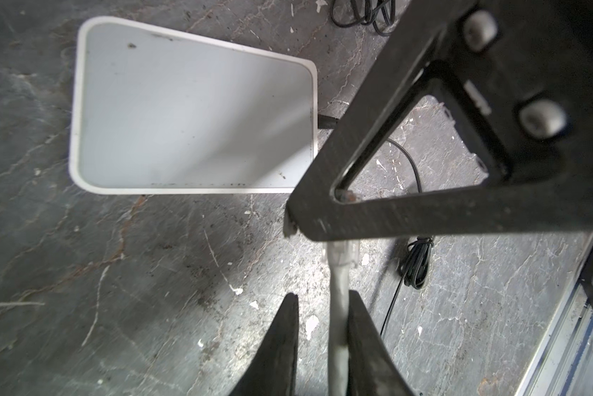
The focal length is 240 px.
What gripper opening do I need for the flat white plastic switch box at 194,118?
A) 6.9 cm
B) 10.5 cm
A
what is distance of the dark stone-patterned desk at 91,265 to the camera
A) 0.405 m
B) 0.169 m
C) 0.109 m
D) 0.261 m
C
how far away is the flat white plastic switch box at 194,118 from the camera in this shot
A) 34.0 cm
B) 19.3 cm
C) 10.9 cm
C
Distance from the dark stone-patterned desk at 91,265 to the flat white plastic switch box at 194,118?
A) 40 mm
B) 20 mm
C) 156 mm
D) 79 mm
D
